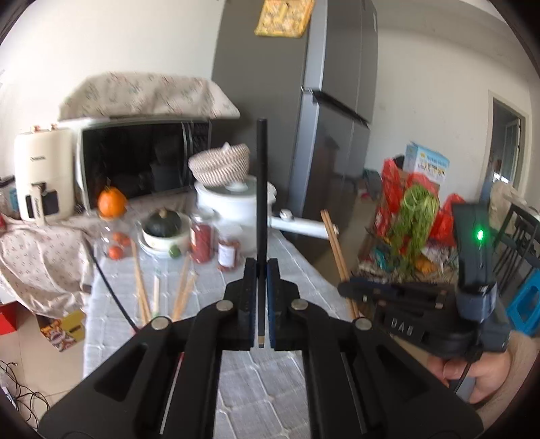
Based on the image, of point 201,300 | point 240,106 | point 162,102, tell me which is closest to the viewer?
point 201,300

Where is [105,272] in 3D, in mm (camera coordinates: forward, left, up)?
(414, 404, -157)

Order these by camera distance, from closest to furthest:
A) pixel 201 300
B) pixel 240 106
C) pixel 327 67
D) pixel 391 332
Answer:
pixel 391 332, pixel 201 300, pixel 327 67, pixel 240 106

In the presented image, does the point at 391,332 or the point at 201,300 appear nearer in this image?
the point at 391,332

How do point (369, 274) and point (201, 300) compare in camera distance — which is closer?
point (201, 300)

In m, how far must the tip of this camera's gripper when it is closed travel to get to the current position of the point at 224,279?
0.40

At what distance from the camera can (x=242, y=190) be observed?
581 mm

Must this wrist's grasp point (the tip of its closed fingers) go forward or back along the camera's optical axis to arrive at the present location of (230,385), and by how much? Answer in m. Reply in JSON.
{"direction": "forward", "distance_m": 0.119}

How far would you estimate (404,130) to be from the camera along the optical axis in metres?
2.15

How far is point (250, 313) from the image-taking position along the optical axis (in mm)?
75

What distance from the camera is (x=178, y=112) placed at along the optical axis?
21.53 inches

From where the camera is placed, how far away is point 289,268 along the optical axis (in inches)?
22.06

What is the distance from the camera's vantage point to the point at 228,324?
72 millimetres

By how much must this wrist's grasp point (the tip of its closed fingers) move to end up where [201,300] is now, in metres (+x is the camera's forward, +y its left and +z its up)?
(0.289, 0.132, -0.160)

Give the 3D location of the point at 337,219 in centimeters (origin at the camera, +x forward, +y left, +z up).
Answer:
(113.6, -43.9, -4.0)

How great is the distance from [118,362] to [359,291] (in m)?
0.19

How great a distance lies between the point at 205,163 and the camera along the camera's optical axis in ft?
1.70

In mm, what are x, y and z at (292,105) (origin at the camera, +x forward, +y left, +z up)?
(643, -110, 367)

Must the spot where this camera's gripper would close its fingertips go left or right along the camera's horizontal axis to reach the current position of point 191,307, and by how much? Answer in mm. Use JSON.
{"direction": "left", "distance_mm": 147}

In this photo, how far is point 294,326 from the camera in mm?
72

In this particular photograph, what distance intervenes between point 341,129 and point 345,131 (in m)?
0.06

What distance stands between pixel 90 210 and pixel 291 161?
676mm

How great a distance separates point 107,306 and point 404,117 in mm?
3240

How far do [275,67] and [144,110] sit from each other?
0.49 meters

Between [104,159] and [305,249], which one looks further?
[305,249]

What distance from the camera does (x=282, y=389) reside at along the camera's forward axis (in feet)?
0.81

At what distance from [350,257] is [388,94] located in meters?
2.46
